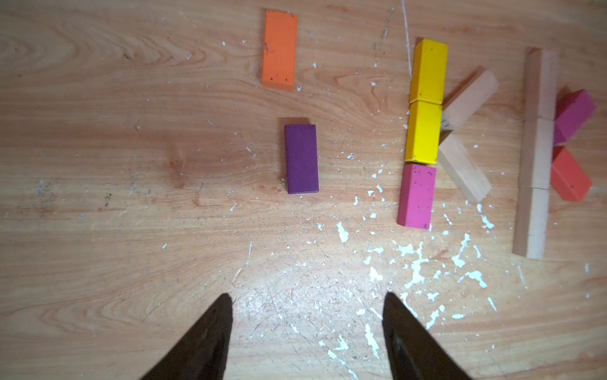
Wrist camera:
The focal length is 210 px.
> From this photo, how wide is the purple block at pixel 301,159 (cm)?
3 centimeters
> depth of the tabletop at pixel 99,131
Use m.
0.18 meters
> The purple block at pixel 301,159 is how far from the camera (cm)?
19 centimeters
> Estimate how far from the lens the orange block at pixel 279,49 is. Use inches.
8 inches
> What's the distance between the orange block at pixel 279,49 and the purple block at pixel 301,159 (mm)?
94 millimeters
